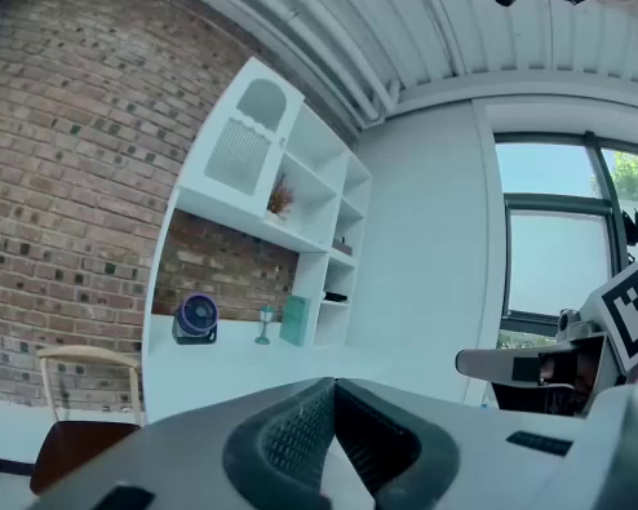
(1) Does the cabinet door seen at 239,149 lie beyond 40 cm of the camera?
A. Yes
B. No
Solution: A. Yes
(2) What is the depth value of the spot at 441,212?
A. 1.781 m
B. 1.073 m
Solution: B. 1.073 m
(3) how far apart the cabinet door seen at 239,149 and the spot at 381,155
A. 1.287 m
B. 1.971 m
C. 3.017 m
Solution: A. 1.287 m
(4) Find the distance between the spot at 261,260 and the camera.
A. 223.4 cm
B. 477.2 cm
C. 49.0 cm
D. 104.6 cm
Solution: D. 104.6 cm
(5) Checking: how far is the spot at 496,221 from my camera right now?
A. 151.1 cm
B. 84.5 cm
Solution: B. 84.5 cm
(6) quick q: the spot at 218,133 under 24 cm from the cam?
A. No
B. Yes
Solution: A. No
